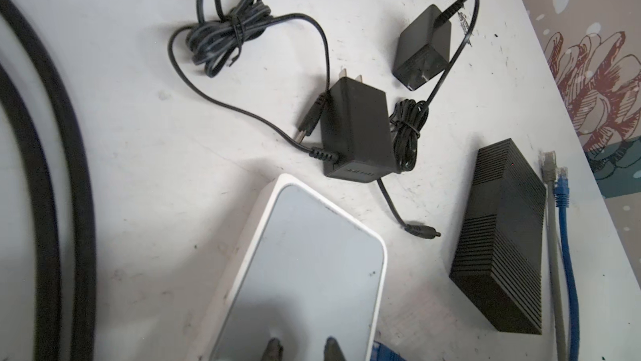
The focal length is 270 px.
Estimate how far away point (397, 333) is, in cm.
15.8
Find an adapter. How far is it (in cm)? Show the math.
Pixel: (354, 117)
Opposite edges: (321, 131), (389, 125)
Apparent size = √((389 − 321)² + (131 − 125)²) = 68 px
True size ≈ 4.0 cm
Distance = focal length × true size ÷ apparent size = 270 × 4.0 ÷ 68 = 15.9 cm
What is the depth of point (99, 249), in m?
0.098
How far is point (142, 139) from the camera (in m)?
0.114
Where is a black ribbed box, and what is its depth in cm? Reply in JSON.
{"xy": [498, 256], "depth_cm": 18.5}
